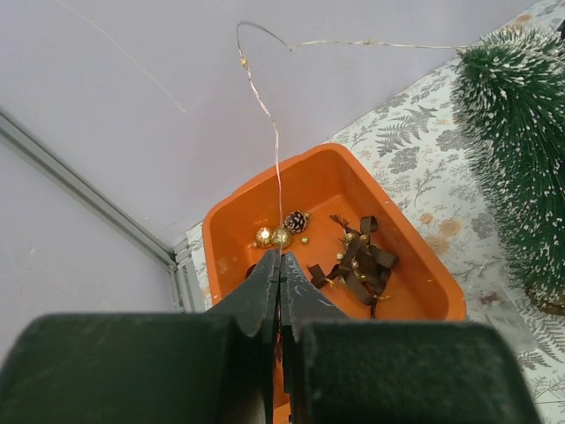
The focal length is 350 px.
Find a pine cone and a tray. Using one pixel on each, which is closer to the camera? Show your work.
Pine cone: at (296, 221), depth ≈ 61.2 cm
Tray: at (439, 299), depth ≈ 38.7 cm
Comparison: 38.7 < 61.2
Closer to the camera: tray
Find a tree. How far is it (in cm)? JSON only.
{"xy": [521, 150], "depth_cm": 23.9}
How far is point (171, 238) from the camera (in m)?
0.784
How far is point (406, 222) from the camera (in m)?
0.433
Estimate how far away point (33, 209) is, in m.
0.491
